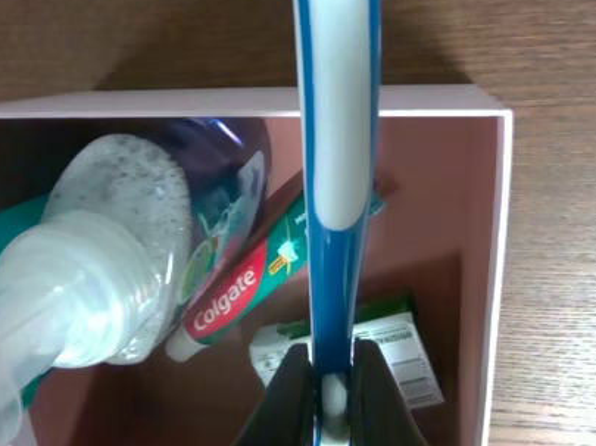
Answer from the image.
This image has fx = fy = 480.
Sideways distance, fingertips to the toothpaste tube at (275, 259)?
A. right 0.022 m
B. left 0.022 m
B. left 0.022 m
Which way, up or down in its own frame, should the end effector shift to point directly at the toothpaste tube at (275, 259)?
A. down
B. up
A. down
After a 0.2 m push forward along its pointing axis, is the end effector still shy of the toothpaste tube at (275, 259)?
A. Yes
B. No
B. No
